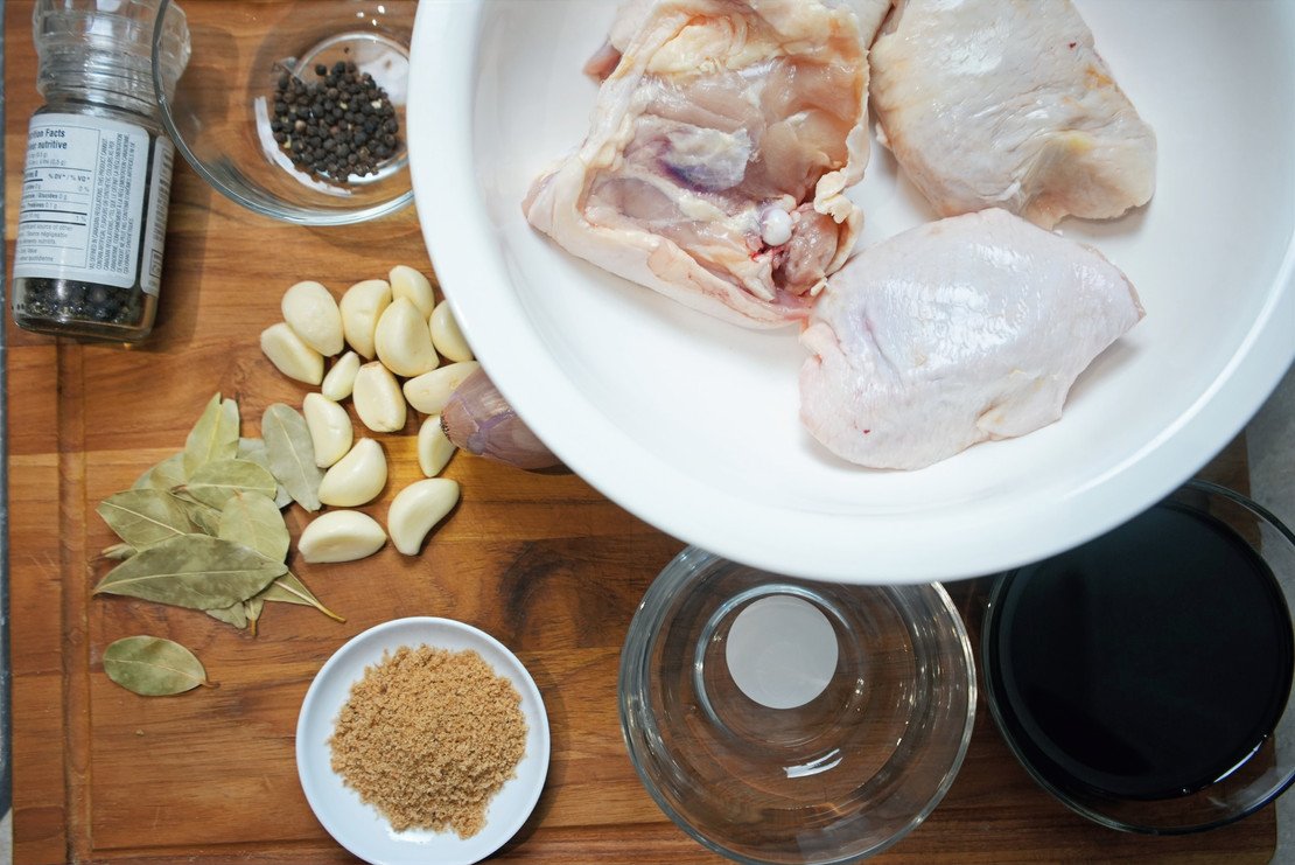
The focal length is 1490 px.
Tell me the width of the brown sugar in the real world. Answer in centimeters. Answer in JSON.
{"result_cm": 6.8}

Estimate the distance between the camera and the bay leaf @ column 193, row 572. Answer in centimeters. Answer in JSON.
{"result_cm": 51.6}

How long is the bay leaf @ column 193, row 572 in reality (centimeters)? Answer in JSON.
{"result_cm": 6.5}

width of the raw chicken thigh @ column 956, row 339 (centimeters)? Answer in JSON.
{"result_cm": 6.5}

